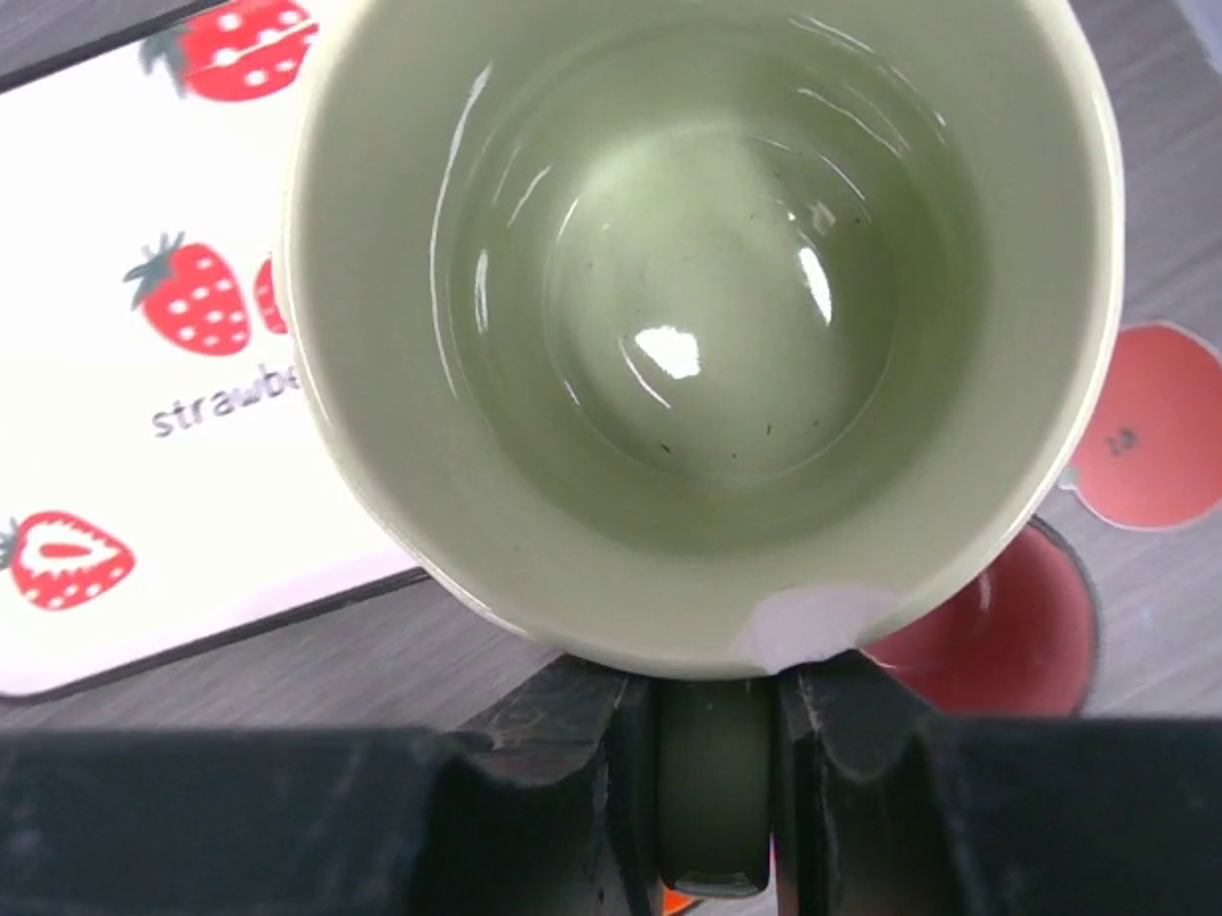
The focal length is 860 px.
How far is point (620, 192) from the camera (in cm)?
13.1
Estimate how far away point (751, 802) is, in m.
0.10
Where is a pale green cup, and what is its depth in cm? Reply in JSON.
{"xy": [701, 237], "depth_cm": 13.3}
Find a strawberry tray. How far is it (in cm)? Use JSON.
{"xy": [139, 524], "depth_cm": 38.5}
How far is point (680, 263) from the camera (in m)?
0.13
